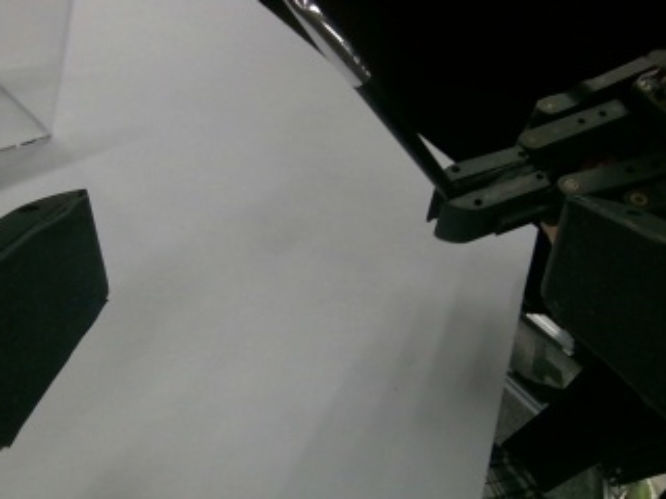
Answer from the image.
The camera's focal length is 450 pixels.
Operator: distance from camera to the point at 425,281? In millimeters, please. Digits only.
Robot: 346
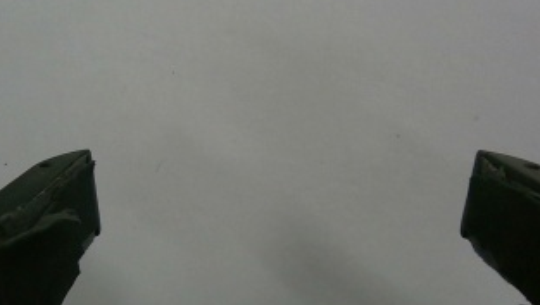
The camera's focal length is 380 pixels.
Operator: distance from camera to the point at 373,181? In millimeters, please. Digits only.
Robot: 165
